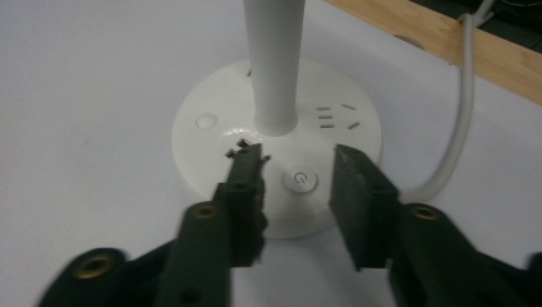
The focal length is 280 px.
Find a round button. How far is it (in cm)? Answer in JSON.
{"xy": [299, 175], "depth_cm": 13.4}
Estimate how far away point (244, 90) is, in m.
0.17
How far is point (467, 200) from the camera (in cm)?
15.9
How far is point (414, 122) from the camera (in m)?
0.19
